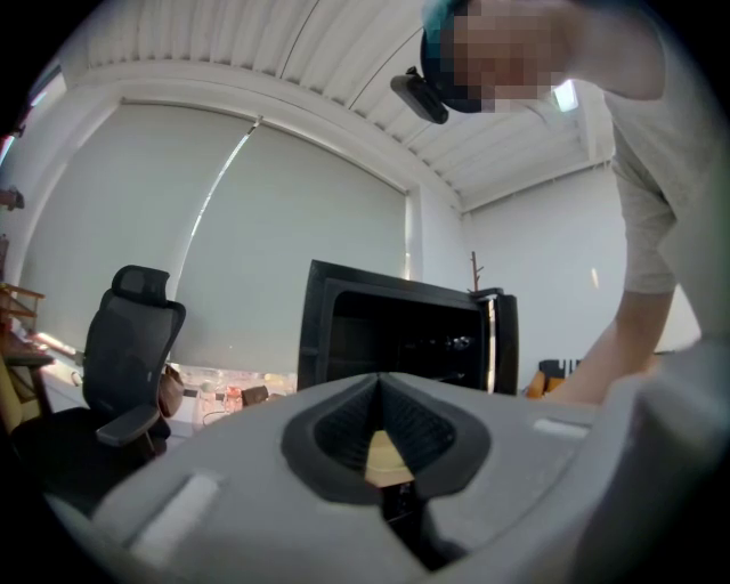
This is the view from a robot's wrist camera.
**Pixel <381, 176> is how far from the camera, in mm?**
1677 mm.

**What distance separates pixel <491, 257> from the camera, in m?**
1.997 m.

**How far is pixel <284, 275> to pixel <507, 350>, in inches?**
46.5 in.

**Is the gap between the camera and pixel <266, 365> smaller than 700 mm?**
No.

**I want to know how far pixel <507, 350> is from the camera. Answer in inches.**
11.6 in.

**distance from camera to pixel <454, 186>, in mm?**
2053 mm.

